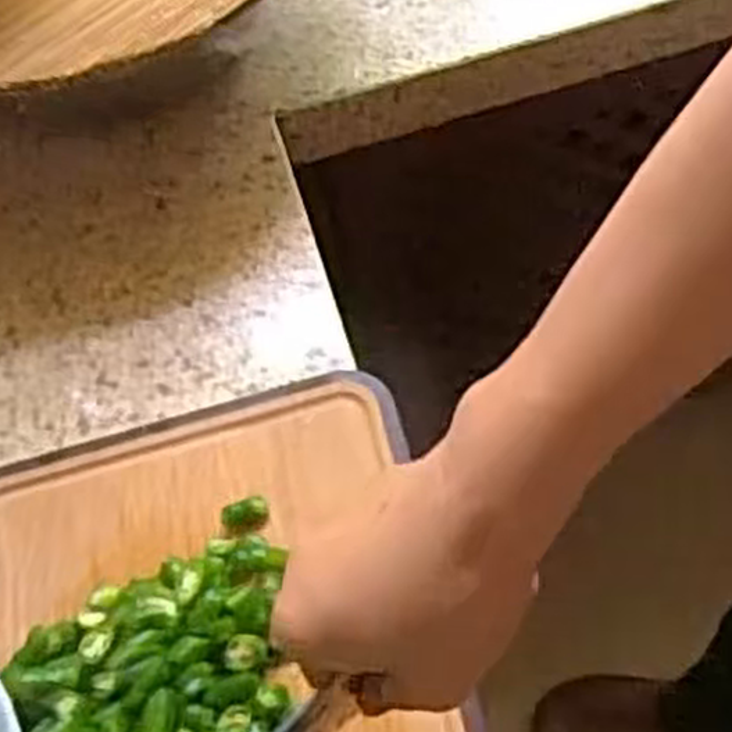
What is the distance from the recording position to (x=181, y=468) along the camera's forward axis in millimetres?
569

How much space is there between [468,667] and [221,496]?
21.1 cm

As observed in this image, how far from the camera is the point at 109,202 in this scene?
682 millimetres

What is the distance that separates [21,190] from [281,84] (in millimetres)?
174

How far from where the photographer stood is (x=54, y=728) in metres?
0.494

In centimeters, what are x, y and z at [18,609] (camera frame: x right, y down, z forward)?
(-15.8, 10.9, 54.3)

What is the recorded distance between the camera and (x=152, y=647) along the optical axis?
50.9 centimetres

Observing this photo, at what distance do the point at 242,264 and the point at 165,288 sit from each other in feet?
0.149

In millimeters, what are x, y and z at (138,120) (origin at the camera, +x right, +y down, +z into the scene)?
(-147, -161, 720)

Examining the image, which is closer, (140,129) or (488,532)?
(488,532)

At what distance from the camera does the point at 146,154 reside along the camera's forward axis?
0.705 meters

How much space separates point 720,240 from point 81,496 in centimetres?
36.4

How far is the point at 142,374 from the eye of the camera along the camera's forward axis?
2.034 ft

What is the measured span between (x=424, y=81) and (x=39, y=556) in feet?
1.229

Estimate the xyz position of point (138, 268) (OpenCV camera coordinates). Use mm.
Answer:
(-132, -59, 660)

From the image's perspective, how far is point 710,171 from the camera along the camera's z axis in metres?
0.307

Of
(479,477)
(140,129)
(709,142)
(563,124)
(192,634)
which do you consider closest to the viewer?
(709,142)

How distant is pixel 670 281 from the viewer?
1.040 ft

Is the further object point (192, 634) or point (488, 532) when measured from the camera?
point (192, 634)

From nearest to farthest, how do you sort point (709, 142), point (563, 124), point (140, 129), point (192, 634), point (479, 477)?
point (709, 142), point (479, 477), point (192, 634), point (140, 129), point (563, 124)

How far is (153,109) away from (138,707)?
0.387 metres

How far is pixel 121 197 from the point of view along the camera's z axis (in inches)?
26.91

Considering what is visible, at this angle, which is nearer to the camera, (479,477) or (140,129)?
(479,477)
